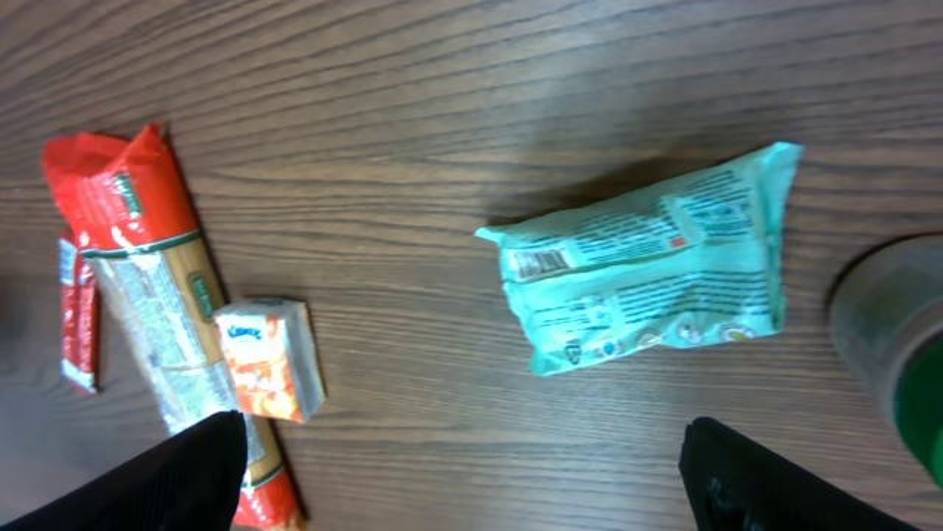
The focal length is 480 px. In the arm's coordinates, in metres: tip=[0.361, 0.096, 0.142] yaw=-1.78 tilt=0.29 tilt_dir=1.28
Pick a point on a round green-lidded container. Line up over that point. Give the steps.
Round green-lidded container: pixel (886, 311)
Where the gripper would land: (551, 233)
Error right in the image ≈ 0.118 m
Error up in the image ≈ -0.010 m
Image right, in the arm's axes = (cos(yaw), sin(yaw)) = (cos(-1.78), sin(-1.78)) = (-0.208, -0.978)
Image up, in the arm's axes = (-sin(yaw), cos(yaw)) = (0.978, -0.208)
Move = error right × image right + error up × image up = 0.118 × (-0.208, -0.978) + (-0.010) × (0.978, -0.208) = (-0.034, -0.113) m
Goal = tip + move = (0.361, 0.096) + (-0.034, -0.113) = (0.327, -0.017) m
Length of the move = √((-0.034)² + (-0.113)²) = 0.118 m
Lined up already (within 0.02 m)? 0.118 ≥ 0.02, so no
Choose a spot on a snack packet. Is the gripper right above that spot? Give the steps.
Snack packet: pixel (640, 272)
Where the gripper would land: (551, 233)
Error right in the image ≈ 0.038 m
Error up in the image ≈ -0.012 m
Image right, in the arm's axes = (cos(yaw), sin(yaw)) = (cos(-1.78), sin(-1.78)) = (-0.208, -0.978)
Image up, in the arm's axes = (-sin(yaw), cos(yaw)) = (0.978, -0.208)
Move = error right × image right + error up × image up = 0.038 × (-0.208, -0.978) + (-0.012) × (0.978, -0.208) = (-0.020, -0.035) m
Goal = tip + move = (0.361, 0.096) + (-0.020, -0.035) = (0.341, 0.061) m
Length of the move = √((-0.020)² + (-0.035)²) = 0.040 m
Lined up (within 0.02 m)? 0.040 ≥ 0.02, so no
